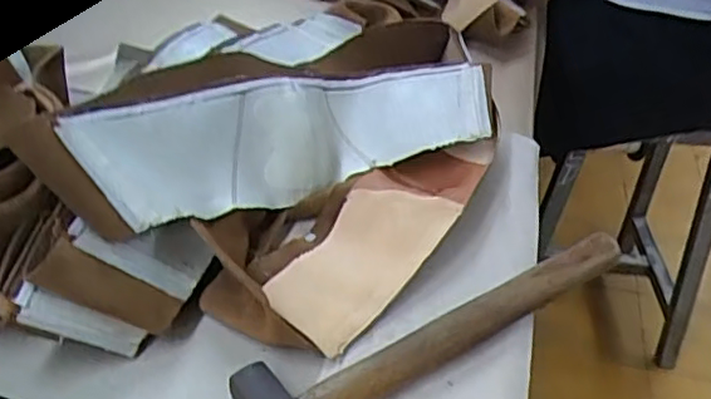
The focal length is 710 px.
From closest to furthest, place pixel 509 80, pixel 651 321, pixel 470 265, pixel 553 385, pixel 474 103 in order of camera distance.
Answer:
pixel 470 265 → pixel 474 103 → pixel 509 80 → pixel 553 385 → pixel 651 321

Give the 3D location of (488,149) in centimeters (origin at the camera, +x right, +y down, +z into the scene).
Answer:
(9.2, -3.5, 49.3)

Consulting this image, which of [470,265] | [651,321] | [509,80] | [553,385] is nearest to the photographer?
[470,265]

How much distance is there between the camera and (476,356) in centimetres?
38.6

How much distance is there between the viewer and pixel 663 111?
968mm

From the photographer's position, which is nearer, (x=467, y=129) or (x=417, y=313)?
(x=417, y=313)

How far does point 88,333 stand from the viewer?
0.356 m

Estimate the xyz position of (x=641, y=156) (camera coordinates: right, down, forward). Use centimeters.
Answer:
(54.1, -8.2, 133.8)

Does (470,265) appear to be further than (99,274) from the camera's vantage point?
Yes

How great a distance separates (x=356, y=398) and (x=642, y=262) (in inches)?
46.03

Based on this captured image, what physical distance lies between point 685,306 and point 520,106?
2.360 ft

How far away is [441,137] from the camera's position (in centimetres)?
49.8

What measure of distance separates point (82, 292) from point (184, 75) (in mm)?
165

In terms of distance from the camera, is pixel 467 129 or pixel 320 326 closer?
pixel 320 326

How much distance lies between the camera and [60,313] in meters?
0.350

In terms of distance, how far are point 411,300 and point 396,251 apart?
3.1cm

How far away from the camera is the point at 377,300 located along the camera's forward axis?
40.5 cm

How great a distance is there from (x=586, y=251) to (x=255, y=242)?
204 millimetres

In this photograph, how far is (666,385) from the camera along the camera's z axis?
1.287 m

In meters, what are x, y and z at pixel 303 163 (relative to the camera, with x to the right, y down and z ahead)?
(-0.034, -0.023, 0.464)

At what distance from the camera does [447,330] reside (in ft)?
1.249

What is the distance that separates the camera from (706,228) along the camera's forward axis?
3.695ft

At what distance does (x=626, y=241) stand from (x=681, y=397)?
0.358 meters
